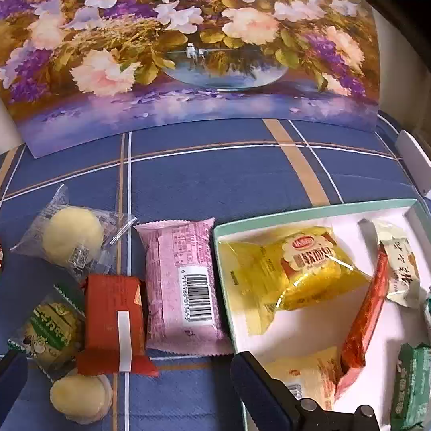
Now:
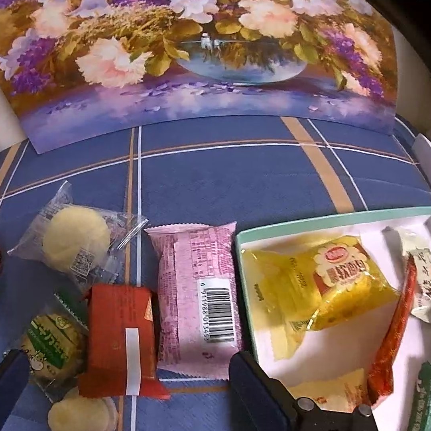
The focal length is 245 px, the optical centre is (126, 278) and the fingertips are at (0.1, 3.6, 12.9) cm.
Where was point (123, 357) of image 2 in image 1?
[116, 338]
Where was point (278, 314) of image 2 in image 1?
[251, 297]
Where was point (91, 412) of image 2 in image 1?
[88, 390]
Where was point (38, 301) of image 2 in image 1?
[39, 292]
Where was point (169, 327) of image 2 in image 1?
[155, 309]
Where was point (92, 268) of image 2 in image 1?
[88, 262]
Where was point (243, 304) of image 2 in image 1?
[220, 290]
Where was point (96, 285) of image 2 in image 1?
[91, 276]
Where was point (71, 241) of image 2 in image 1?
[69, 238]
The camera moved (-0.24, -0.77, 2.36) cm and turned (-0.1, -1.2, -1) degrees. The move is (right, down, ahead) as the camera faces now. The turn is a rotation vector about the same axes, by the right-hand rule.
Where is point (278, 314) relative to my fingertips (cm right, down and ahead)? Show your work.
Match in image 1: (251, 297)
Lens distortion: too large to triangulate
Depth by eye ~ 12.5 cm
Right of the camera ~ 9.1 cm
Down from the camera ~ 2.1 cm
From the fingertips = (right, down, depth) - fingertips = (9.1, 2.1, 12.5) - (0.1, 3.6, 12.9) = (9.0, -1.5, -0.4) cm
Would closing now pinch that exact spot? no
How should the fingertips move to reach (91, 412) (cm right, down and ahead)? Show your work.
Match in image 1: (88, 390)
Lens distortion: too large to triangulate
Depth by eye ~ 14.0 cm
Right of the camera ~ -2.3 cm
Down from the camera ~ 8.6 cm
From the fingertips = (right, down, depth) - fingertips = (-2.3, 8.6, 14.0) - (0.1, 3.6, 12.9) = (-2.4, 5.0, 1.1) cm
Would closing now pinch that exact spot? no
